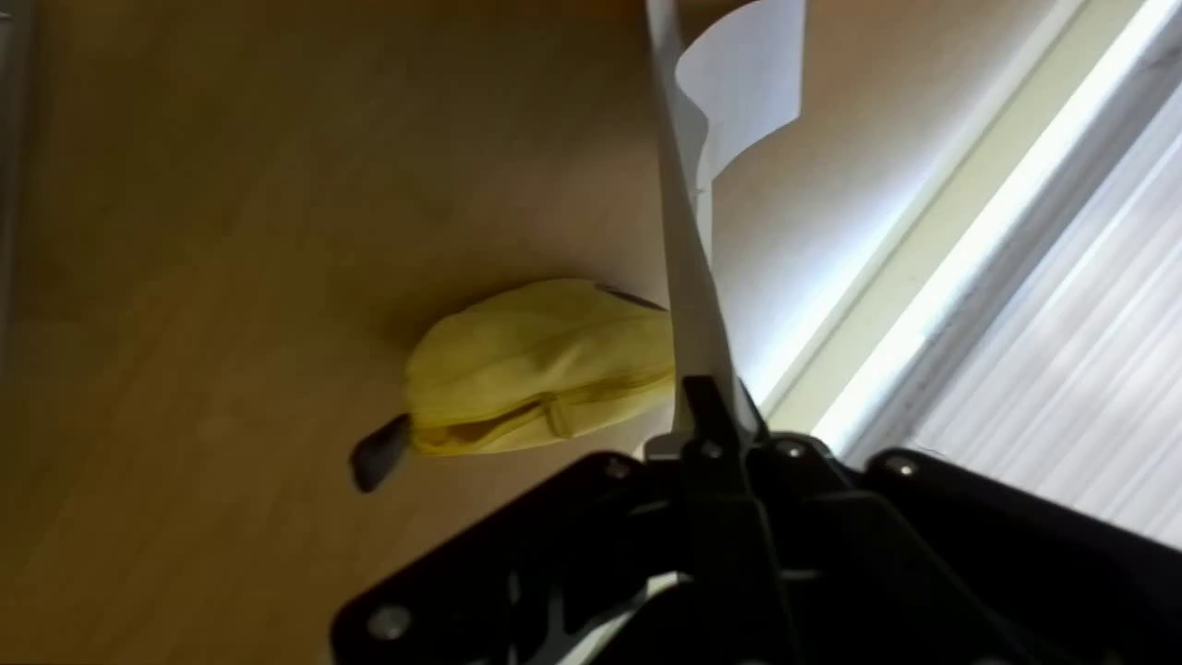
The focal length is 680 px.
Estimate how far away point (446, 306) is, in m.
0.348
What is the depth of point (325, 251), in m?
0.299
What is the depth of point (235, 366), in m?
0.302
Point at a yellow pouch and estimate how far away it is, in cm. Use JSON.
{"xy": [539, 366], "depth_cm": 32.2}
